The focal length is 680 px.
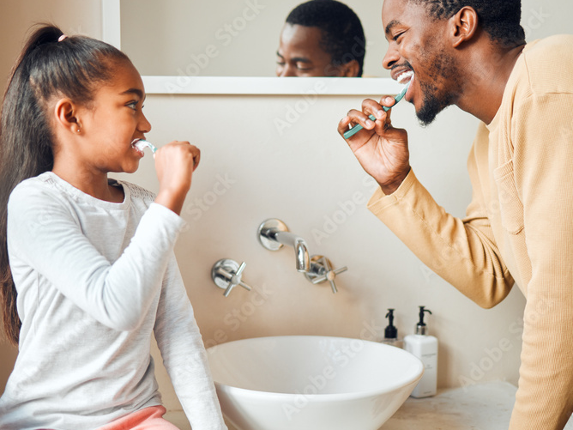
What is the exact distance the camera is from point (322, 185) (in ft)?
5.17

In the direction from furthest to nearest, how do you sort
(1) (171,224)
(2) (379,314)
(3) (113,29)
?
(2) (379,314)
(3) (113,29)
(1) (171,224)

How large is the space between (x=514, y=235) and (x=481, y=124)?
324 millimetres

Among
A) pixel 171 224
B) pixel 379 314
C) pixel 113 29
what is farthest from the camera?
pixel 379 314

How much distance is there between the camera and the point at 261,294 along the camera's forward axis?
1.56 meters

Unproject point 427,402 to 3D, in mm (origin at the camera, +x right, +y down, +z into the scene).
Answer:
(327, 436, 1584)

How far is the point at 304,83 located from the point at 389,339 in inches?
24.5

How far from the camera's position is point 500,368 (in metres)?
1.73

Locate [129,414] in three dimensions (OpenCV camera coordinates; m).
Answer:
(-0.26, 0.33, 1.12)

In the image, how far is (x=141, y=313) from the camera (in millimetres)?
1013

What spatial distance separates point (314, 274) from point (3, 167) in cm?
69

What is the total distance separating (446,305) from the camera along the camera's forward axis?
1686 mm

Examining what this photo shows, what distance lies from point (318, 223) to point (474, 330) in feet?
1.62

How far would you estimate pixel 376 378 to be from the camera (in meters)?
1.43

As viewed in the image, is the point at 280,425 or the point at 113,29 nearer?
the point at 280,425

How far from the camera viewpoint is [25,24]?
1.35 m

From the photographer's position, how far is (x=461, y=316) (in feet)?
5.57

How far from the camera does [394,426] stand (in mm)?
1451

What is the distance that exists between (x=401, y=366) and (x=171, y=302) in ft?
1.63

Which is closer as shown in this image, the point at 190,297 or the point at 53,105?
the point at 53,105

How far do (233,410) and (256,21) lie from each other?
822 mm

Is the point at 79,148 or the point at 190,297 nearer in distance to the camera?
the point at 79,148

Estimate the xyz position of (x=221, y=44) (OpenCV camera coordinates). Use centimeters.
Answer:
(-14, -37, 147)
